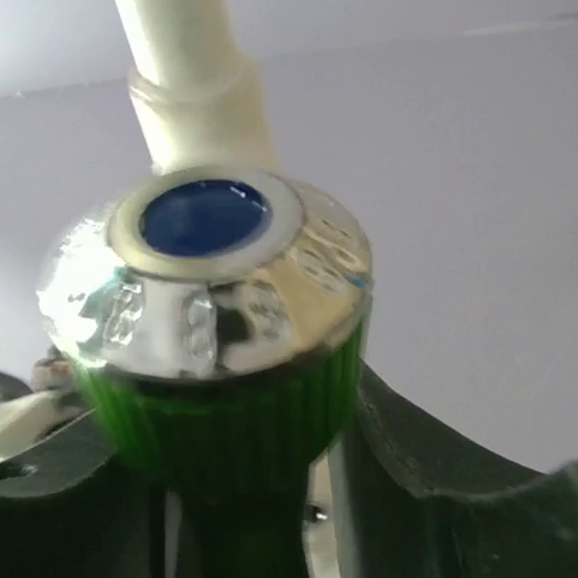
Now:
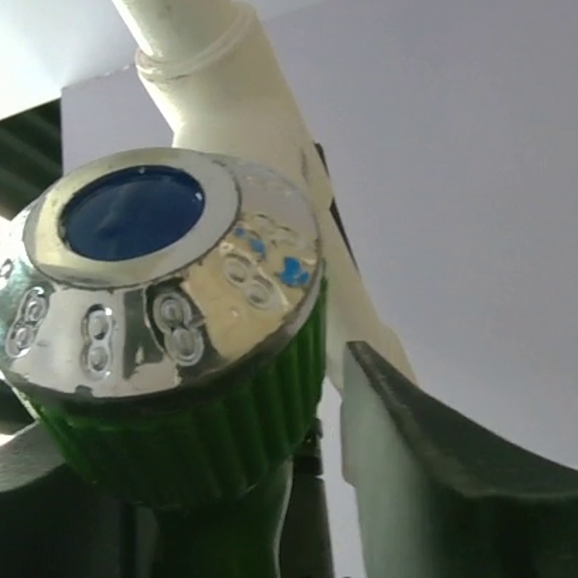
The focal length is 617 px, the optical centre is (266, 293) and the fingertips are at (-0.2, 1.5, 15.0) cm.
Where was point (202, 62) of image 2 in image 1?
[203, 95]
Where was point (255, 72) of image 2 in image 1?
[247, 112]
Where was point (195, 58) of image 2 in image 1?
[197, 90]
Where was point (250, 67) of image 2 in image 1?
[244, 106]
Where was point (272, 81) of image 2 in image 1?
[258, 122]
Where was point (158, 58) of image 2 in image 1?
[162, 86]
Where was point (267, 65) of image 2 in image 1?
[257, 108]
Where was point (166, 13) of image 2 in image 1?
[180, 47]
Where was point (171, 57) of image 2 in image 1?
[175, 86]
